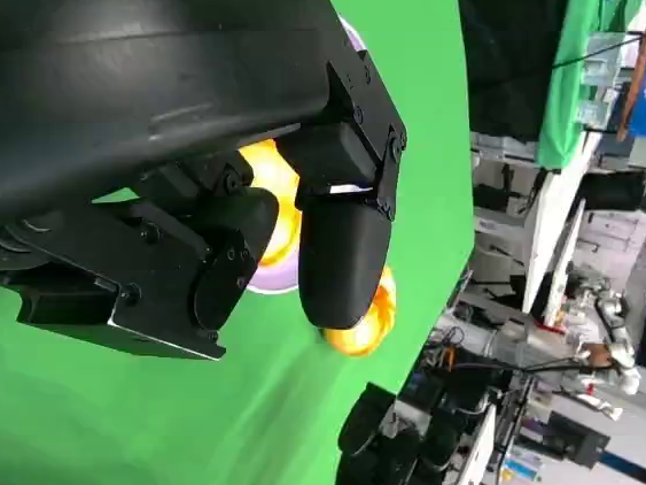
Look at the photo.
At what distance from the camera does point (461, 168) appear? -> 0.663 meters
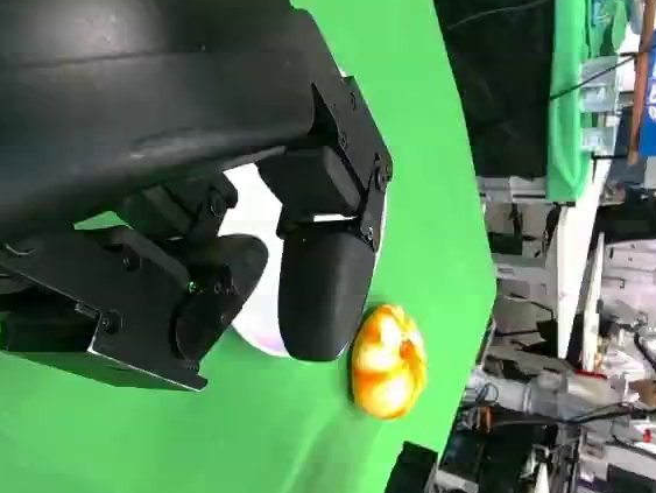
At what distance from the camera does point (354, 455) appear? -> 0.429 meters
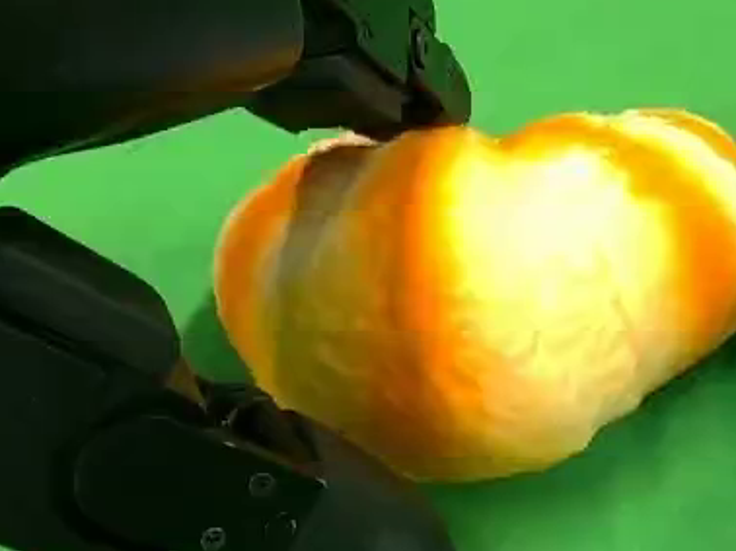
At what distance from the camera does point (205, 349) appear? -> 0.189 meters
